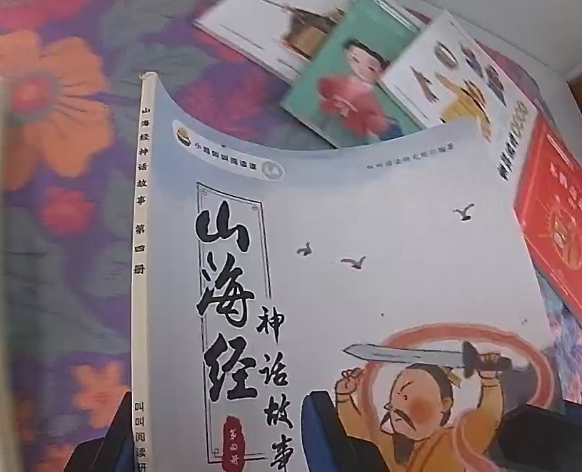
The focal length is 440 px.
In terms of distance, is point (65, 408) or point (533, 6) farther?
point (533, 6)

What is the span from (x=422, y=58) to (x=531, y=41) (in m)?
0.34

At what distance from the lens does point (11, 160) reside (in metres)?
0.20

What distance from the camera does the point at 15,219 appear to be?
0.639ft

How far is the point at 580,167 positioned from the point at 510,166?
0.612ft

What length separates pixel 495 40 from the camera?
1.788ft

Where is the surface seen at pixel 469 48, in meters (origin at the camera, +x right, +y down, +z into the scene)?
(0.211, -0.220, 0.449)

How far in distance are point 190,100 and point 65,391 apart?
18.8 centimetres

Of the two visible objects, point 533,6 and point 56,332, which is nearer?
point 56,332

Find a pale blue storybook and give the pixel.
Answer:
[345,272]

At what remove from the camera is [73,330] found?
0.612ft

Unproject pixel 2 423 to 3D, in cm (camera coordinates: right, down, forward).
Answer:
(-11.0, 7.0, 13.1)

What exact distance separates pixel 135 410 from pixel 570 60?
0.81 meters

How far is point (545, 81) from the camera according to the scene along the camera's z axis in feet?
1.90

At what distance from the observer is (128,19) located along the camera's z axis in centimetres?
27.1

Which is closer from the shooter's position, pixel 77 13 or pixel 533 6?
pixel 77 13

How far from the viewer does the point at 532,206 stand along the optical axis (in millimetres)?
390

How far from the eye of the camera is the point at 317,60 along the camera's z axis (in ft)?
1.05
